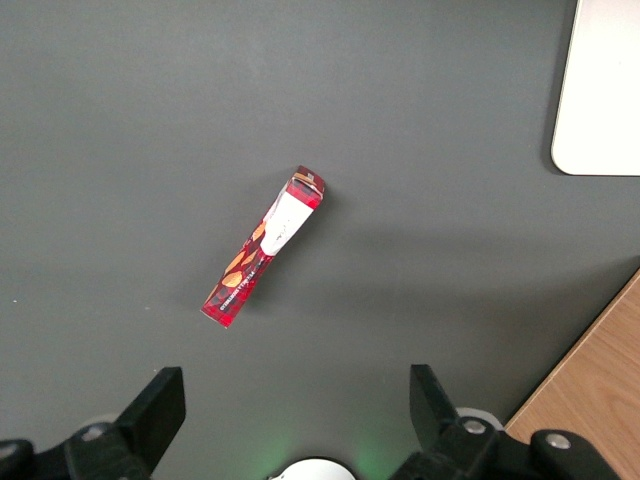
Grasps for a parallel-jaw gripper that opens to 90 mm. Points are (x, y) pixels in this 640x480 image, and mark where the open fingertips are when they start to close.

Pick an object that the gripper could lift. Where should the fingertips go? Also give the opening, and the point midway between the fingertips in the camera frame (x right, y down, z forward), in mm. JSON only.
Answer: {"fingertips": [[240, 241], [280, 274]], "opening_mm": 65, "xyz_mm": [-78, 17, 487]}

